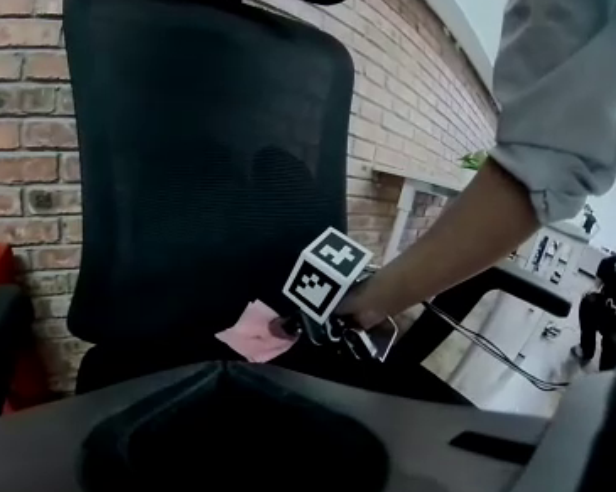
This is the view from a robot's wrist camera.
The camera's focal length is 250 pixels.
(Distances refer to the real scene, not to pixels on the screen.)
Prompt: How far would I have to move to get from the point at 21,34 to the point at 34,49 in a straight line? No need to be exact.
Response: 4 cm

Prompt: If I'm looking through this camera, how far away is the cloth located at 255,331? No need to be exact.
Response: 40 cm

Prompt: Let me check the distance from the cloth located at 255,331 to the point at 80,229. No need to be exact.
Response: 38 cm

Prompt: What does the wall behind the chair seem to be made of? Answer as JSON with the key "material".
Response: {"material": "brick"}

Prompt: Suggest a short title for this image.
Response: Reaching Over an Office Chair

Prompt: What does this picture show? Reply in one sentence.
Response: A person with a rolled-up grey sleeve holds a device with black-and-white square markers over a black office chair, beside a piece of pink cloth.

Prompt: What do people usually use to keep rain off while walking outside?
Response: An umbrella

Prompt: Give me the depth of the point at 184,152. No need to be exact.
Response: 30 cm

